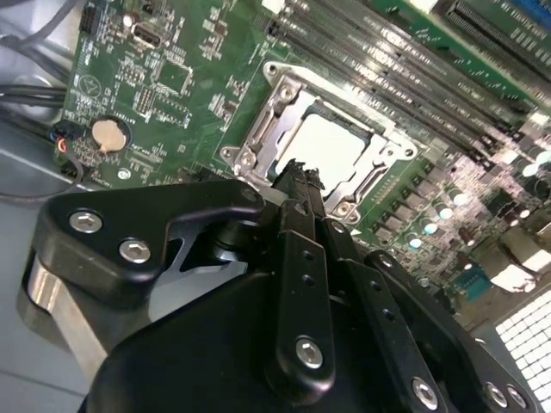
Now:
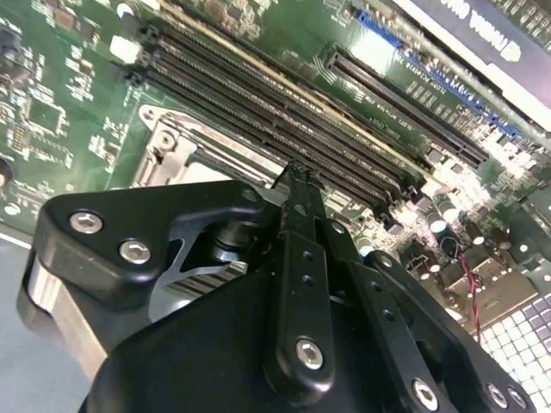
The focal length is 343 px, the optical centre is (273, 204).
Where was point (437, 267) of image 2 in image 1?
[527, 212]
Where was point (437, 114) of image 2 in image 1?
[536, 59]
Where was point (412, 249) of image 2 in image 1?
[499, 199]
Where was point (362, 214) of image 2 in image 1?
[454, 164]
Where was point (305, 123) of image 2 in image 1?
[416, 72]
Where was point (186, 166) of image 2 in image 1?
[302, 119]
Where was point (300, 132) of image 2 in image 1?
[410, 82]
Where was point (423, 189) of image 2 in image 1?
[521, 130]
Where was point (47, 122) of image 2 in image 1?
[174, 83]
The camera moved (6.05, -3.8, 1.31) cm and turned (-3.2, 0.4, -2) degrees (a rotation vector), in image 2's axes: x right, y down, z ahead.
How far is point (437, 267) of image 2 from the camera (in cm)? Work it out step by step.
In image 1: (527, 212)
Lens distortion: small
With the camera's turn undone = (527, 212) rotated by (3.2, -0.4, 2) degrees = (523, 202)
Disparity in x = 523 - 437 = 86 px
Pixels from centre = 523 - 273 = 250 px
Depth = (focal length * move right - pixels from centre * move ahead) / disparity = (343 * 6.05 - 250 * 1.31) / 86 = (2075.15 - 327.5) / 86 = 1747.65 / 86 = 20.3 cm
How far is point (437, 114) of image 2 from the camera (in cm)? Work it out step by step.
In image 1: (536, 59)
Lens distortion: small
With the camera's turn undone = (536, 59) rotated by (3.2, -0.4, 2) degrees = (544, 46)
Disparity in x = 544 - 437 = 107 px
Pixels from centre = 544 - 273 = 271 px
Depth = (focal length * move right - pixels from centre * move ahead) / disparity = (343 * 6.05 - 271 * 1.31) / 107 = (2075.15 - 355.01) / 107 = 1720.14 / 107 = 16.1 cm
